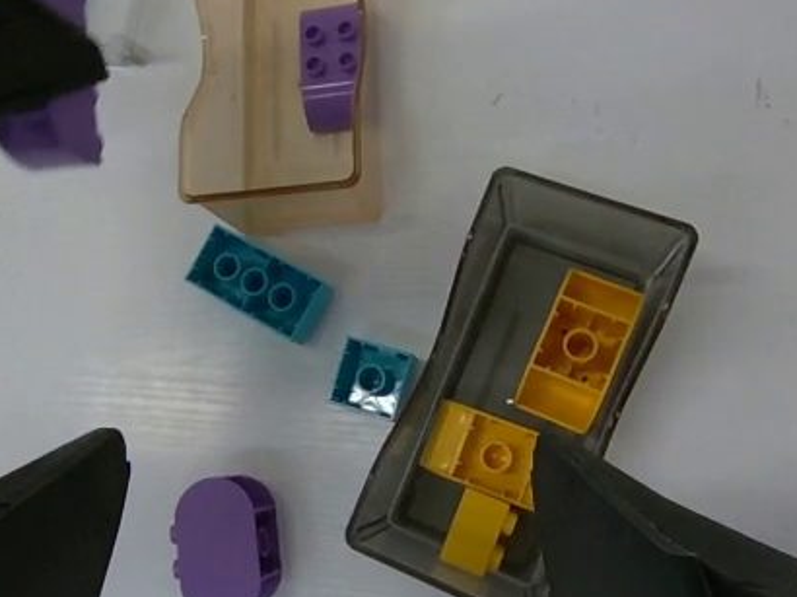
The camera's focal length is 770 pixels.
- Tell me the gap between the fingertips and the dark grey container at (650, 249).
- 21.4 centimetres.
